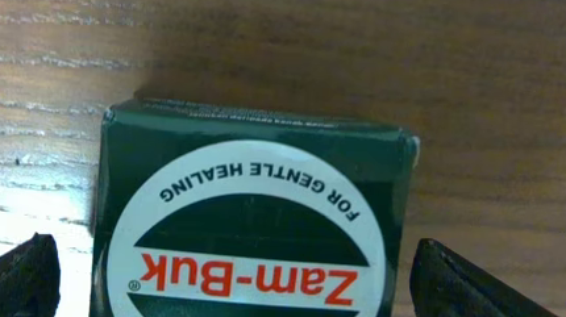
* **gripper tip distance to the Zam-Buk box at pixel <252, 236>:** 2 centimeters
